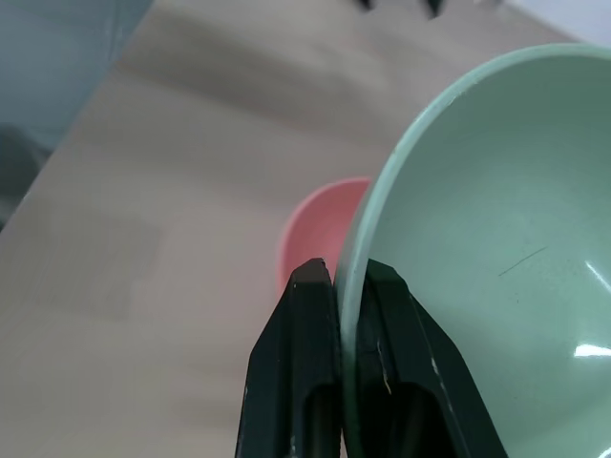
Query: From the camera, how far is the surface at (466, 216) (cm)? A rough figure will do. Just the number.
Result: 12
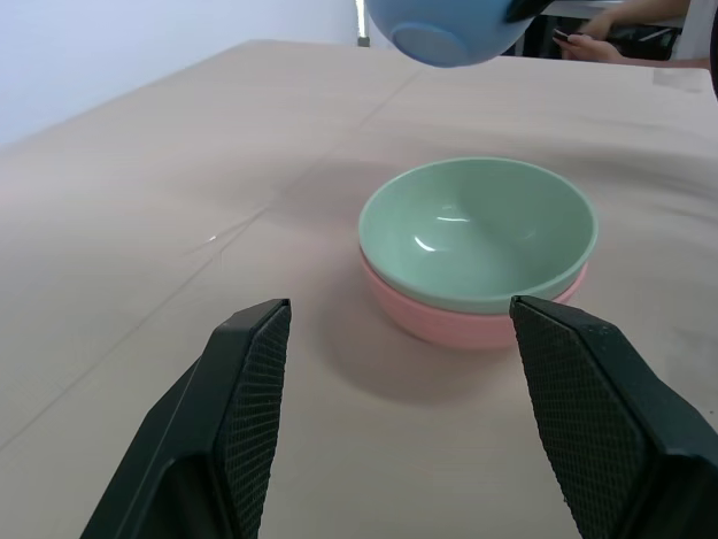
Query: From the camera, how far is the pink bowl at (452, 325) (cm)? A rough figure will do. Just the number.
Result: 23
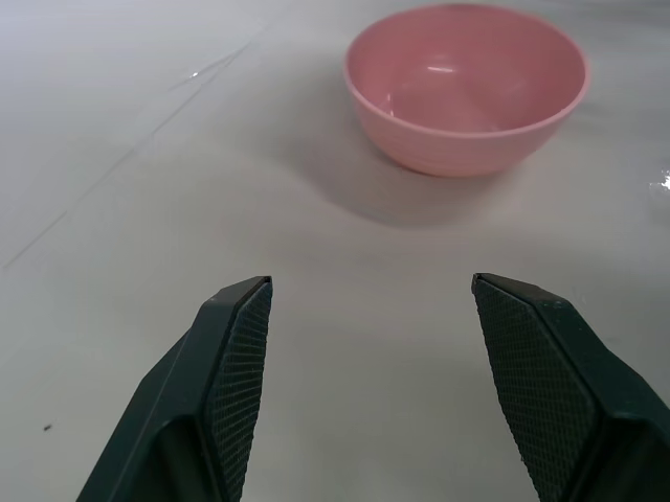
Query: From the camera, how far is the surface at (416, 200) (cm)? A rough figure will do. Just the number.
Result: 24
